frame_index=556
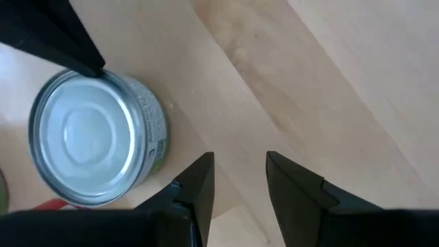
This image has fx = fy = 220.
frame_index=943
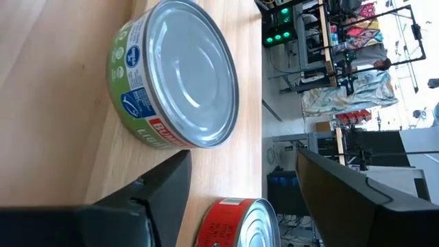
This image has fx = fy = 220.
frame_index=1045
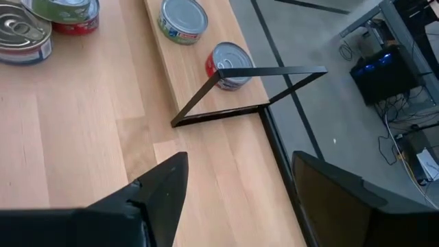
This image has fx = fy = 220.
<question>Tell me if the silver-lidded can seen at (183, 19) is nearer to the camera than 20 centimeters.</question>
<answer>no</answer>
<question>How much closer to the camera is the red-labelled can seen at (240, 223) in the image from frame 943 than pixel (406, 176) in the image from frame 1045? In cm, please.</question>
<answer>223.2 centimeters</answer>
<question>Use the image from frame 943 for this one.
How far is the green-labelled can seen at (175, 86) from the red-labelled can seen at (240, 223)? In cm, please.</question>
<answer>about 9.5 centimeters</answer>
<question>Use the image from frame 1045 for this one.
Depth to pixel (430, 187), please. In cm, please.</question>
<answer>about 245.5 centimeters</answer>
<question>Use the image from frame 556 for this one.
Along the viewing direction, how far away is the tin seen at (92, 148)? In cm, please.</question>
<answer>about 12.4 centimeters</answer>
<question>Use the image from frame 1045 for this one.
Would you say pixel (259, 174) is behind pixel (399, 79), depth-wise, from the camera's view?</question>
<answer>no</answer>
